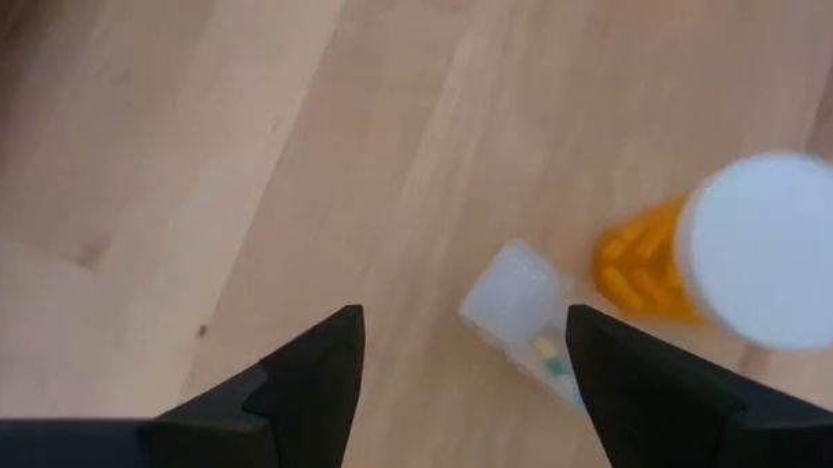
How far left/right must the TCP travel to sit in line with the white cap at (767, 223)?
Should be 6.8 centimeters right.

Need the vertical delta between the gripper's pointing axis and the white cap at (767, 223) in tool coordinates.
I'd say 2.7 centimeters up.

